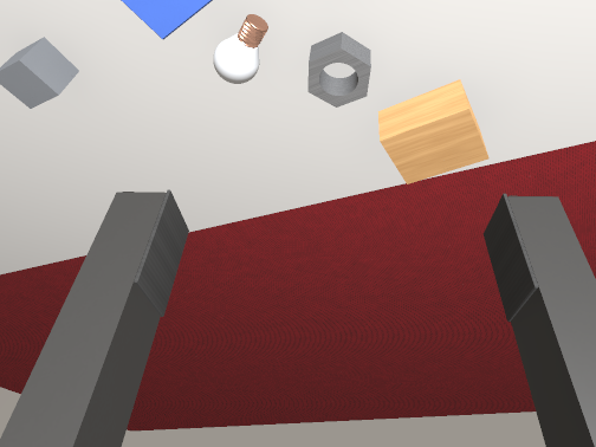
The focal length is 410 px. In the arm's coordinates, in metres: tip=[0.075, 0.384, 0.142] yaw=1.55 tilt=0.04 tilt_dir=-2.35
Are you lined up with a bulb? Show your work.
Bulb: pixel (240, 51)
Going straight down, the gripper lands at: (345, 17)
Offset right in the image ~ -0.052 m
Offset up in the image ~ -0.009 m
Image right, in the arm's axes = (cos(yaw), sin(yaw)) = (cos(1.55), sin(1.55)) = (0.021, 1.000)
Image up, in the arm's axes = (-sin(yaw), cos(yaw)) = (-1.000, 0.021)
Move = offset right * image right + offset up * image up = -0.052 * (0.021, 1.000) + (-0.009) * (-1.000, 0.021) = (0.008, -0.052) m
New position = tip + move = (0.075, 0.384) + (0.008, -0.052) = (0.083, 0.332) m
Length of the move = sqrt(0.008**2 + (-0.052)**2) = 0.053 m
Lined up (within 0.02 m)? 0.053 >= 0.02, so no
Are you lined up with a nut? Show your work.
Nut: pixel (334, 85)
Going straight down, the gripper lands at: (345, 17)
Offset right in the image ~ -0.005 m
Offset up in the image ~ -0.036 m
Image right, in the arm's axes = (cos(yaw), sin(yaw)) = (cos(1.55), sin(1.55)) = (0.021, 1.000)
Image up, in the arm's axes = (-sin(yaw), cos(yaw)) = (-1.000, 0.021)
Move = offset right * image right + offset up * image up = -0.005 * (0.021, 1.000) + (-0.036) * (-1.000, 0.021) = (0.036, -0.006) m
New position = tip + move = (0.075, 0.384) + (0.036, -0.006) = (0.111, 0.378) m
Length of the move = sqrt(0.036**2 + (-0.006)**2) = 0.036 m
Lined up (within 0.02 m)? 0.036 >= 0.02, so no
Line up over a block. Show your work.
Block: pixel (432, 134)
Going straight down, the gripper lands at: (345, 17)
Offset right in the image ~ 0.050 m
Offset up in the image ~ -0.054 m
Image right, in the arm's axes = (cos(yaw), sin(yaw)) = (cos(1.55), sin(1.55)) = (0.021, 1.000)
Image up, in the arm's axes = (-sin(yaw), cos(yaw)) = (-1.000, 0.021)
Move = offset right * image right + offset up * image up = 0.050 * (0.021, 1.000) + (-0.054) * (-1.000, 0.021) = (0.055, 0.049) m
New position = tip + move = (0.075, 0.384) + (0.055, 0.049) = (0.130, 0.433) m
Length of the move = sqrt(0.055**2 + 0.049**2) = 0.074 m
Lined up already (within 0.02 m)? 0.074 >= 0.02, so no
